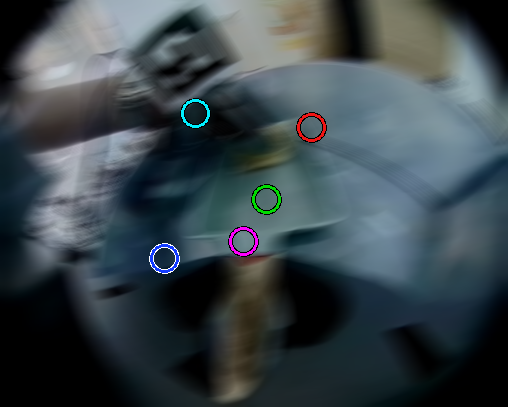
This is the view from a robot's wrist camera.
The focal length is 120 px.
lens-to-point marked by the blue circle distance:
6.5 inches
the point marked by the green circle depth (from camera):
6.5 inches
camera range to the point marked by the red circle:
7.0 inches
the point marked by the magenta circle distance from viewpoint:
4.2 inches
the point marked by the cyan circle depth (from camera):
3.2 inches
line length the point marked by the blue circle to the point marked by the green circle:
7.7 inches
